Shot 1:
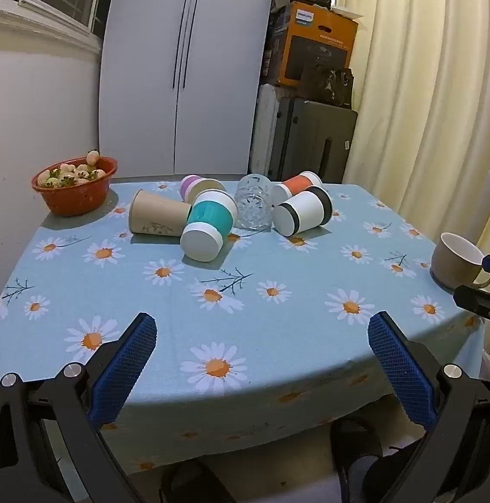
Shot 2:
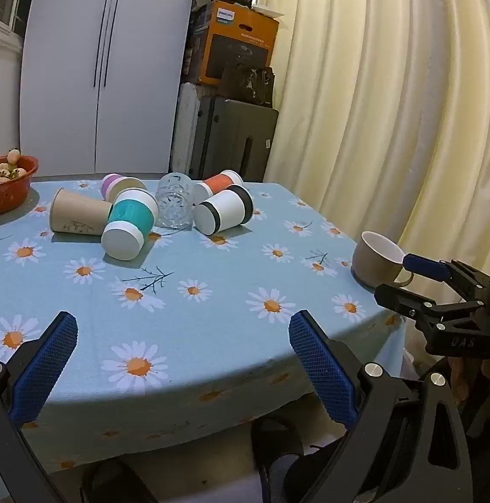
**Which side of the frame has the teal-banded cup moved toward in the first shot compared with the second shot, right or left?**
Right.

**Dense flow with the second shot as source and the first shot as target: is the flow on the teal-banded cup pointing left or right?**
Right.

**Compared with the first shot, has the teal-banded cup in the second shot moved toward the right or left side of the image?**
Left.

